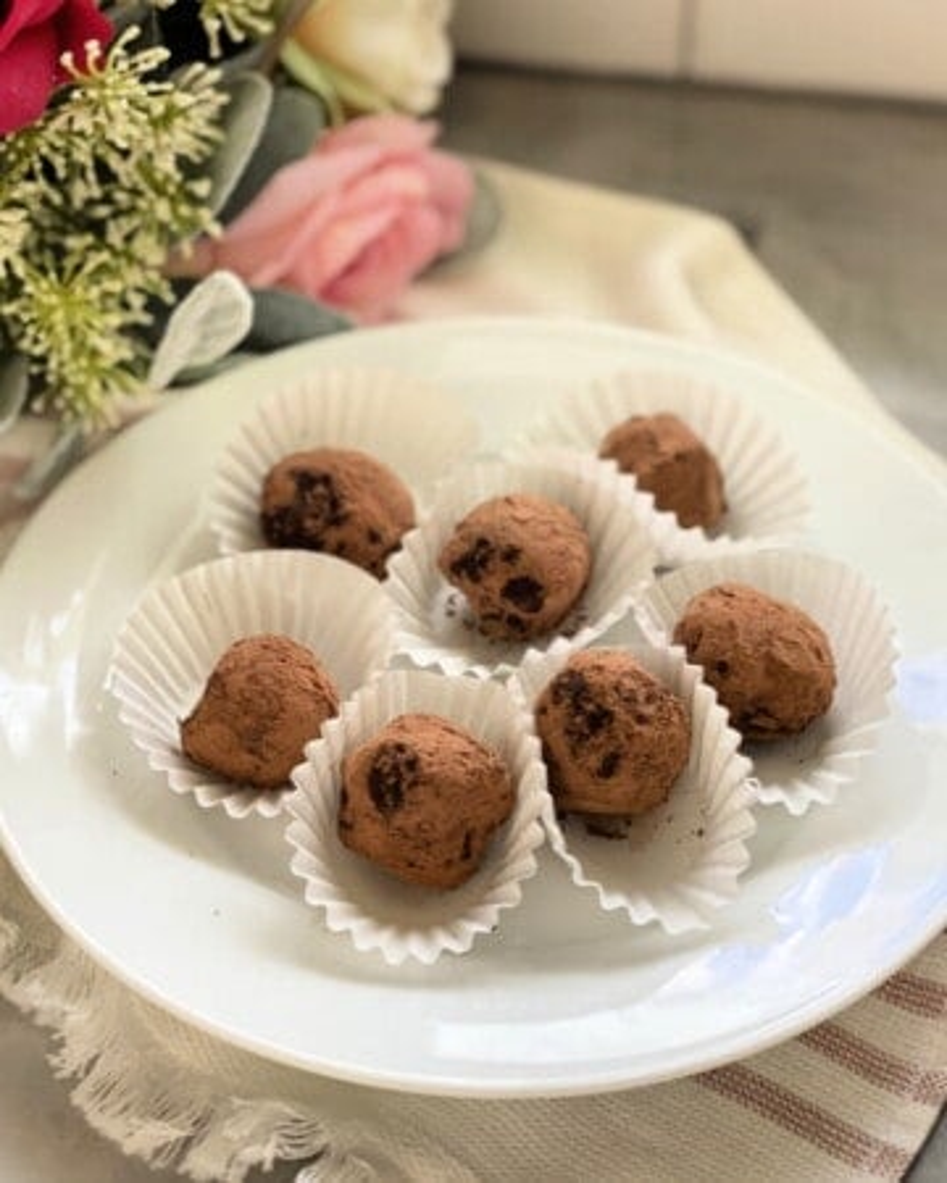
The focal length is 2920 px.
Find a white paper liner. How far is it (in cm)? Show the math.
Location: (382, 892)
Endpoints: (380, 952), (456, 679)
Span in pixels = √((456 - 380)² + (952 - 679)²) = 283 px
Real span ≈ 4.9 cm
Depth = focal length × real span / span in pixels = 2920 × 4.9 / 283 = 50.6 cm
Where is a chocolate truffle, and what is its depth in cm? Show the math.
Location: (424, 800)
Endpoints: (343, 776), (501, 824)
Span in pixels = √((501 - 343)² + (824 - 776)²) = 165 px
Real span ≈ 2.8 cm
Depth = focal length × real span / span in pixels = 2920 × 2.8 / 165 = 49.6 cm
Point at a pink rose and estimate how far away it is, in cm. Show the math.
Location: (351, 216)
Endpoints: (190, 272), (466, 169)
Span in pixels = √((466 - 190)² + (272 - 169)²) = 295 px
Real span ≈ 6.5 cm
Depth = focal length × real span / span in pixels = 2920 × 6.5 / 295 = 64.3 cm
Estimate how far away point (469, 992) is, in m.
0.493
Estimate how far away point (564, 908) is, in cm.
51.3
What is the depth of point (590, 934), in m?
0.508
